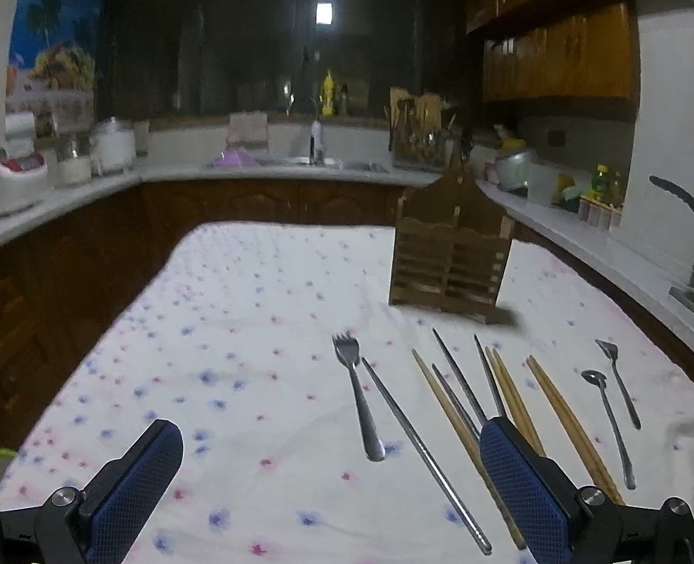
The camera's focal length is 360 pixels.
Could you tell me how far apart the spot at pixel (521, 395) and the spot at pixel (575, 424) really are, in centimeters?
6.4 centimetres
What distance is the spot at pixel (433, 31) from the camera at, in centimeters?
174.6 centimetres
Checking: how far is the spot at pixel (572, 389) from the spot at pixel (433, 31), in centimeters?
217.9 centimetres
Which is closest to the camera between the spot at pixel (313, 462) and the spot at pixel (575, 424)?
the spot at pixel (313, 462)
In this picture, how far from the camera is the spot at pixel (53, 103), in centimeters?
127.9 centimetres
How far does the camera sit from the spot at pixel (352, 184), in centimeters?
140.9 centimetres
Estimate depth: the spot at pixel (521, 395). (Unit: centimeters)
31.2 centimetres
